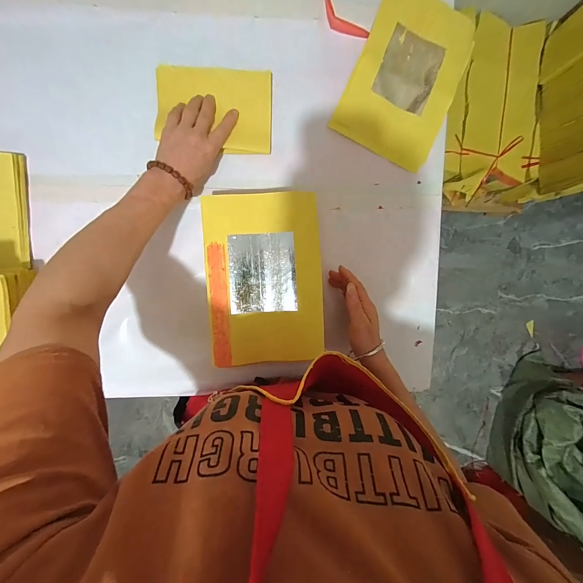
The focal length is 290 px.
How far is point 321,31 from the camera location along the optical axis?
405 mm

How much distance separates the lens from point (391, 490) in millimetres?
194

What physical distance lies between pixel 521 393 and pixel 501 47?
141.2cm

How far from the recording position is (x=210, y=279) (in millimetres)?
378

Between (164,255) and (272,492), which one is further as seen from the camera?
(164,255)

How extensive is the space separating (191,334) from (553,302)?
186.6 cm

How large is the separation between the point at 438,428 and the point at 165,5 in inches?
72.81

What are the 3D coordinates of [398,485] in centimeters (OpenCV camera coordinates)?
(7.2, 12.9, 19.8)

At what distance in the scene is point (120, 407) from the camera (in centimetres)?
140.7

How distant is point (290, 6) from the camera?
39.9 centimetres

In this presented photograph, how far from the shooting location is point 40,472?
16.2cm

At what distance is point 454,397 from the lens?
1.53 m

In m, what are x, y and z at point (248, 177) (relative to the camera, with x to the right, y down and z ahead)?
(-0.067, -0.178, 0.431)

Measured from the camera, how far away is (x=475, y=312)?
1.47 metres

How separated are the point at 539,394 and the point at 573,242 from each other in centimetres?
76.9

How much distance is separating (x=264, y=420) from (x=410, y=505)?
0.353ft

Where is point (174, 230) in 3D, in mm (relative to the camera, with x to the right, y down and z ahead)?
(-178, -95, 427)

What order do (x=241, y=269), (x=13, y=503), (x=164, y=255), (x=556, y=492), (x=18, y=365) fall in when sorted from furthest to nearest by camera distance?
(x=556, y=492), (x=164, y=255), (x=241, y=269), (x=18, y=365), (x=13, y=503)

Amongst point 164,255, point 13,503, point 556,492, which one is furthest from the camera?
point 556,492

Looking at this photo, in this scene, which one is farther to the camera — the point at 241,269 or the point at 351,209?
the point at 351,209

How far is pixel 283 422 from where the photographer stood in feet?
0.73

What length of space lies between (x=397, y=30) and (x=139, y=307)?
1.867 ft

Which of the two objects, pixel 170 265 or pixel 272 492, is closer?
pixel 272 492
